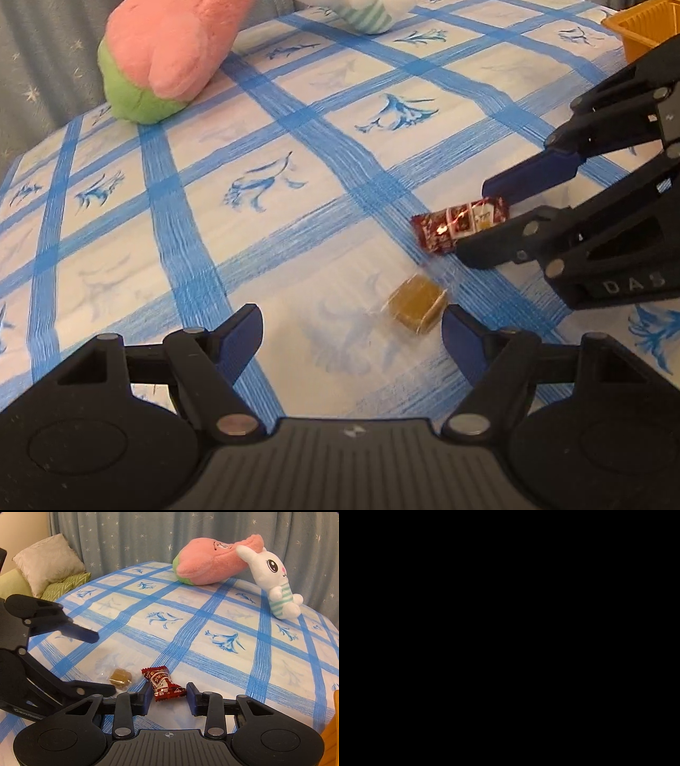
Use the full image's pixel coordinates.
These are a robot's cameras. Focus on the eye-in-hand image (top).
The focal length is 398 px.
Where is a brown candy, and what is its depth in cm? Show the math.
Location: (416, 308)
Endpoints: (403, 325), (433, 280)
Size in the image = sqrt((433 - 403)^2 + (325 - 280)^2) = 54 px
True size: about 2.3 cm
Distance from the camera = focal length * true size / size in the image = 398 * 2.3 / 54 = 17.0 cm
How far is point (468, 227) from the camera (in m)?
0.18
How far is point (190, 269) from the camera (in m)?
0.21
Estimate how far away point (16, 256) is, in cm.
25.4
